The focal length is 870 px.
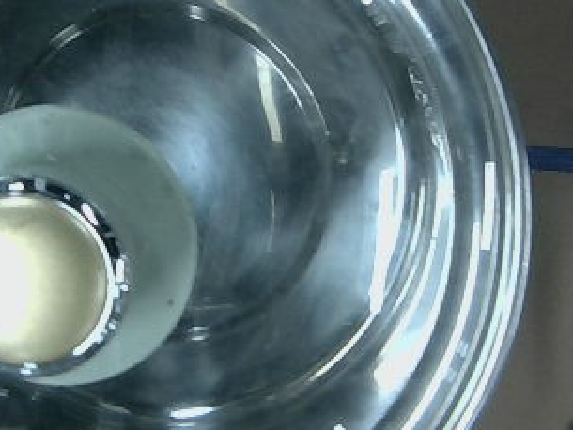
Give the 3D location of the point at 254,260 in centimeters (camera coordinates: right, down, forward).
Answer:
(-1.3, 1.8, 34.6)

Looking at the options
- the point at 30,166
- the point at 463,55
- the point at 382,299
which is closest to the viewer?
the point at 30,166

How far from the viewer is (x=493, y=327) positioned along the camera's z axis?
0.821ft

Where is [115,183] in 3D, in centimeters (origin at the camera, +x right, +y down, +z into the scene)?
(-3.9, -0.7, 20.0)

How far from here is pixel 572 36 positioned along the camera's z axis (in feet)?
1.18

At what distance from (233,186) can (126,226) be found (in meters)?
0.15

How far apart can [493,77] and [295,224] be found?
12.5 cm

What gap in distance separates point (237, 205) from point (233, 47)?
0.203 feet

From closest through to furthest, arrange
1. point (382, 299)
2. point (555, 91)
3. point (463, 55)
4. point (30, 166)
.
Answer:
point (30, 166) → point (463, 55) → point (382, 299) → point (555, 91)

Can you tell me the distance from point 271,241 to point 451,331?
0.343ft

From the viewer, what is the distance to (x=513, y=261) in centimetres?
24.6

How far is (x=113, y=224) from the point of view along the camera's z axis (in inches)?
7.52

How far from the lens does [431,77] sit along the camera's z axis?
24.7 centimetres

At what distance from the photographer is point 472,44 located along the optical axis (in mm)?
236

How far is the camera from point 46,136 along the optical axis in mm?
203

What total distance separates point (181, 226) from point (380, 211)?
128 mm

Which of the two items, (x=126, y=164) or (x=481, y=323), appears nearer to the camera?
(x=126, y=164)

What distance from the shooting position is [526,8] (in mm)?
359

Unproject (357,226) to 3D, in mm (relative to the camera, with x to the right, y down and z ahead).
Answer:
(27, 4, 335)

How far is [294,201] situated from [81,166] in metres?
0.15

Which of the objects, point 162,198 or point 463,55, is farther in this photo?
point 463,55

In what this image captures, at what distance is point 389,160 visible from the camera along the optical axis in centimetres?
31.6

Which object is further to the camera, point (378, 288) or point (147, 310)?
point (378, 288)
